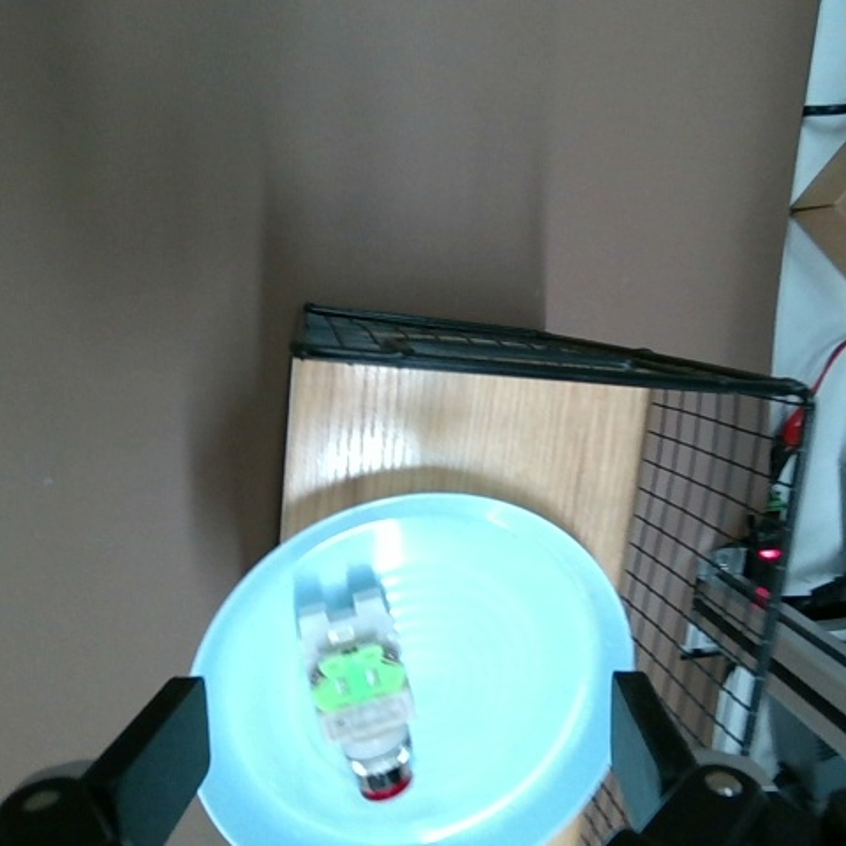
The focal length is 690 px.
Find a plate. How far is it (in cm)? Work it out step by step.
Location: (512, 624)
Edges: (194, 669), (614, 669)
Size in pixels = 614 − 194 = 420 px
Physical size ≈ 17.7 cm
Depth = focal length × physical size ÷ size in pixels = 690 × 17.7 ÷ 420 = 29.1 cm
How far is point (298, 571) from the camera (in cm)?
26.8
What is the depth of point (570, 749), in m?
0.317
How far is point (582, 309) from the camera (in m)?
0.451
